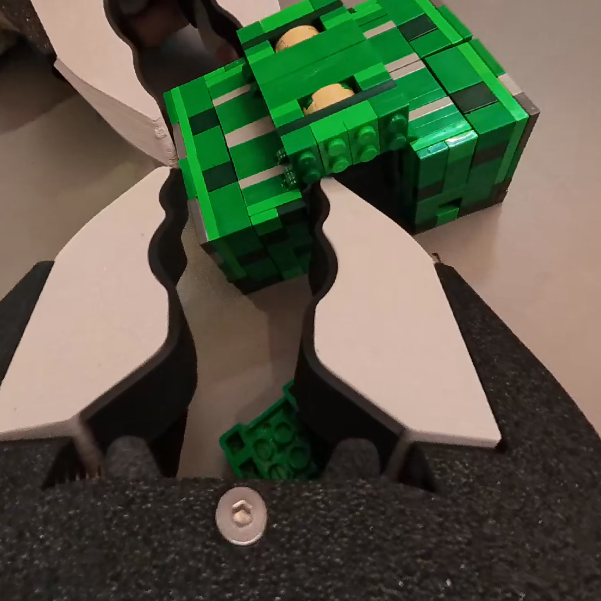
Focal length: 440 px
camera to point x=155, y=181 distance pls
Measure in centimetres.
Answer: 11.2 cm.
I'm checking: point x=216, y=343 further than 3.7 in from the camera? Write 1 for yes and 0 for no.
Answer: 1
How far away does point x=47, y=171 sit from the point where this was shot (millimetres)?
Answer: 205 mm.
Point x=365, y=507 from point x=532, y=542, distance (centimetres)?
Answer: 2.0 cm.
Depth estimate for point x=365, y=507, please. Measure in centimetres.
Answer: 5.7 cm.
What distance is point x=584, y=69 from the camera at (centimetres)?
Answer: 16.8 cm.
